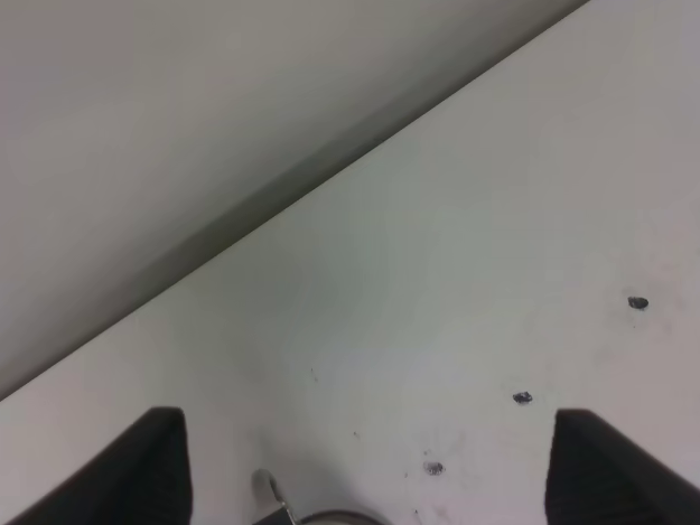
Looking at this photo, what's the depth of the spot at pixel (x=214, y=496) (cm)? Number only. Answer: 43.9
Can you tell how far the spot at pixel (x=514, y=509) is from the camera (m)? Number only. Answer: 0.412
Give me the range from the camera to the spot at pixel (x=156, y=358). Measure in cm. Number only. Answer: 47.7
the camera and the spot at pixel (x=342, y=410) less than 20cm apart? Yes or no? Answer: no
